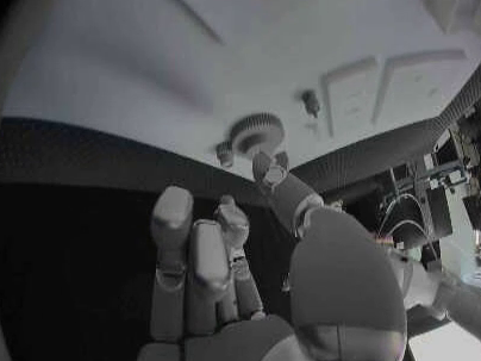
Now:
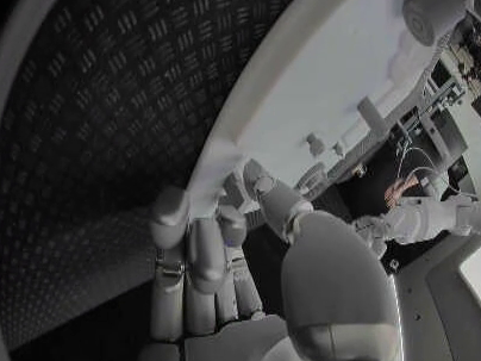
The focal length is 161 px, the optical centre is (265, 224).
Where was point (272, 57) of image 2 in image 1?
out of view
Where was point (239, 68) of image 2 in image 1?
out of view
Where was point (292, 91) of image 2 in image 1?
out of view
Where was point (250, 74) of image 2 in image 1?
out of view
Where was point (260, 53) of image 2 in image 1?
out of view
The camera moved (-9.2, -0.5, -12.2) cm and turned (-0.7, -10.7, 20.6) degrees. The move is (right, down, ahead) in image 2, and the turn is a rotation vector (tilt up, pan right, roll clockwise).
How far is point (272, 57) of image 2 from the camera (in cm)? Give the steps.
In image 1: out of view, so can't triangulate
Depth ~ 5.5 cm
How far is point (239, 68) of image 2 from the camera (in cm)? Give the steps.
In image 1: out of view, so can't triangulate
Depth ~ 6.4 cm
